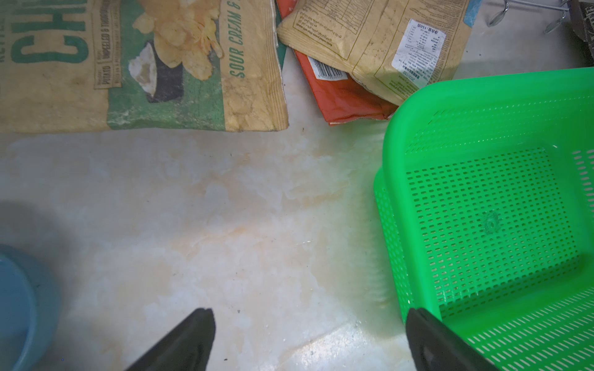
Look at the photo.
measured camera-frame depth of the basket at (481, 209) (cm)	26.9
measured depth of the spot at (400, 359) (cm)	22.5
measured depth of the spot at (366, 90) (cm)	25.5
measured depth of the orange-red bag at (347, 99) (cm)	23.9
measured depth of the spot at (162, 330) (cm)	18.8
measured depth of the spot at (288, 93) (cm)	24.2
